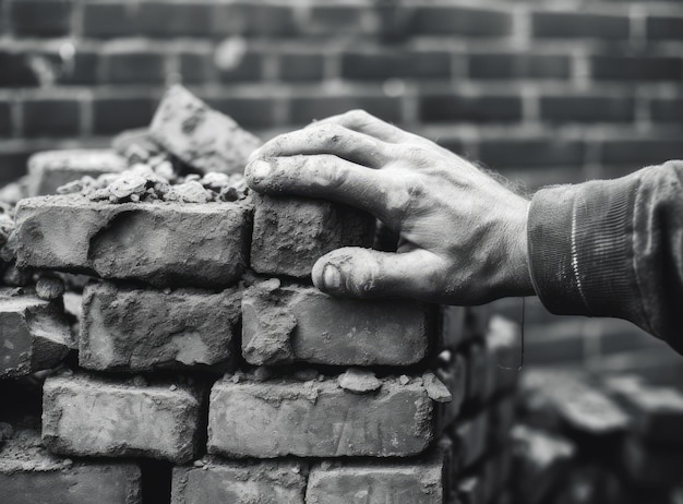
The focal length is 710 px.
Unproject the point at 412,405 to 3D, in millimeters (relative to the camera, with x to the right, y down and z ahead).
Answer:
(138, 297, 1374)

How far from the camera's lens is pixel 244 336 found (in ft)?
4.54

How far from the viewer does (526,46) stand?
3.32 m

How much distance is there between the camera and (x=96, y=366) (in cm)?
140

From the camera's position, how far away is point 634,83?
3471mm

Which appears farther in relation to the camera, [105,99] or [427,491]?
[105,99]

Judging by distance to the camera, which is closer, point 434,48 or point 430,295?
point 430,295

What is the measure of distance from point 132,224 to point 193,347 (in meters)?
0.27

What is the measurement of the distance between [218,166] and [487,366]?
3.38ft

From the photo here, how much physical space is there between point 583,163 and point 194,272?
2.57 metres

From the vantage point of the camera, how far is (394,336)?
4.56ft

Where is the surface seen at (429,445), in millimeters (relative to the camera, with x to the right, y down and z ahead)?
(173, 382, 1399)

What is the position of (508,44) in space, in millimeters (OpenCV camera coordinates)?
(782, -970, 3311)

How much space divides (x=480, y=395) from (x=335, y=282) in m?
1.05

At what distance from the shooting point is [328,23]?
10.2ft

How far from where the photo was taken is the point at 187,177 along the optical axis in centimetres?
175

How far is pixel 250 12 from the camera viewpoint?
303cm

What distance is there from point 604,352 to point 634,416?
2.22 feet

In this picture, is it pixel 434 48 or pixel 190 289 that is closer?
pixel 190 289

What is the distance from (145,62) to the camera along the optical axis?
299 centimetres

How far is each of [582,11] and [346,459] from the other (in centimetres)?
274
